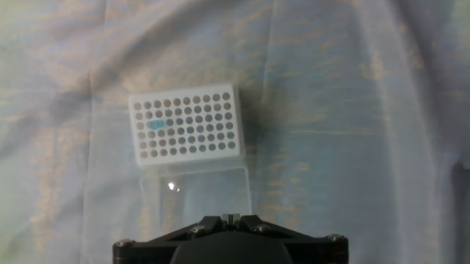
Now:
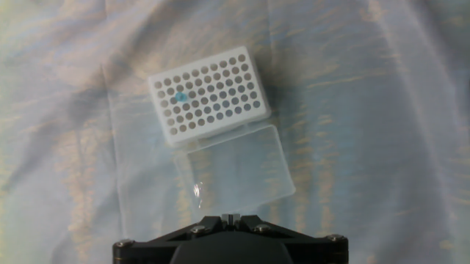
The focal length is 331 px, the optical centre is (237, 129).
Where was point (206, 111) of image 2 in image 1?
[180, 141]
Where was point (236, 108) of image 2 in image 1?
[211, 145]
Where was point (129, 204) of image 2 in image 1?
[93, 209]
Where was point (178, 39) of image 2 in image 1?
[171, 58]
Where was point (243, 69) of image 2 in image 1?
[225, 107]
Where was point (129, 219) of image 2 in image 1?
[90, 224]
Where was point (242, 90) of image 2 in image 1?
[220, 128]
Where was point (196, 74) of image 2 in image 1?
[177, 103]
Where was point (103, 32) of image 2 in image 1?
[98, 37]
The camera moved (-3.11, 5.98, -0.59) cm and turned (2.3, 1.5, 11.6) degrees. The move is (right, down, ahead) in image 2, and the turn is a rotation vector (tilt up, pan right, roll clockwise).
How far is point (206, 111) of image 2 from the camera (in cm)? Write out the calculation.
In image 1: (180, 141)
Lens distortion: small
Corrected for the turn = (180, 141) rotated by (-2.3, -1.5, -11.6) degrees = (176, 167)
Shift in y = 167 - 111 = 56 px
Pixels from centre = 167 - 129 = 38 px
Depth = (focal length × move down - pixels from centre × move ahead) / shift = (331 × 5.98 - 38 × (-0.59)) / 56 = (1979.38 - (-22.42)) / 56 = 2001.8 / 56 = 35.7 cm
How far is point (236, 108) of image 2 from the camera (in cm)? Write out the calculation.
In image 1: (211, 145)
Lens distortion: small
Corrected for the turn = (211, 145) rotated by (-2.3, -1.5, -11.6) degrees = (207, 164)
Shift in y = 164 - 108 = 56 px
Pixels from centre = 164 - 129 = 35 px
Depth = (focal length × move down - pixels from centre × move ahead) / shift = (331 × 5.98 - 35 × (-0.59)) / 56 = (1979.38 - (-20.65)) / 56 = 2000.03 / 56 = 35.7 cm
